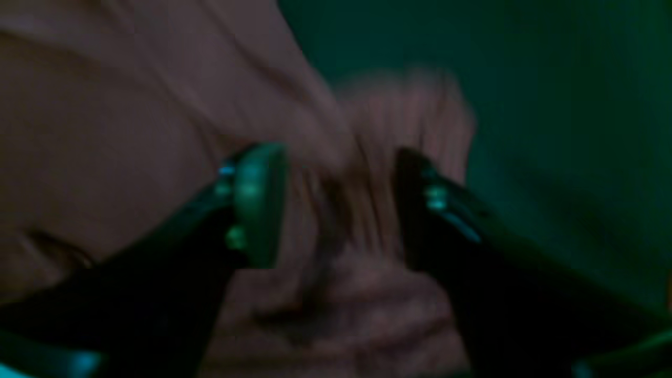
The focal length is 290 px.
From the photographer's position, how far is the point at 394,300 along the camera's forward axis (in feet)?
0.621

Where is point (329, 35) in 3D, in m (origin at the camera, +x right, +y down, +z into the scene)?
(-0.004, -0.093, 0.174)

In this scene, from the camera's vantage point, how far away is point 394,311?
0.190 m

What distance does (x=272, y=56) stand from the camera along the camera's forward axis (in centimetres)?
17.9

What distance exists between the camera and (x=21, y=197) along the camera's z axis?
213mm

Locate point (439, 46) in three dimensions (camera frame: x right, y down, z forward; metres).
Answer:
(0.060, -0.083, 0.168)

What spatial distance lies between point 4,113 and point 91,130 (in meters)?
0.074

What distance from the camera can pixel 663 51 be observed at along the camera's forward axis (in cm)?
15.6

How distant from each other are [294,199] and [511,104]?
0.143 metres

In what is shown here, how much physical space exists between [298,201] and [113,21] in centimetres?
17.1

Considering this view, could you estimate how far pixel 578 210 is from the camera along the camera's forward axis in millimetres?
170

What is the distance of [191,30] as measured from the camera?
7.16 inches

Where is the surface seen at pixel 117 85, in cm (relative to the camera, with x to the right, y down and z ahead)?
(-14.8, -7.0, 19.3)

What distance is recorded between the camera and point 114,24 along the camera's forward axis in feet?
0.617

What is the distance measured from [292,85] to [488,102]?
118mm

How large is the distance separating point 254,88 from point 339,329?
16.9 cm

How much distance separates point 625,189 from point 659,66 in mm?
70

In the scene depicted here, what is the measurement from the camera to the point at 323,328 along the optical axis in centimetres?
19.6
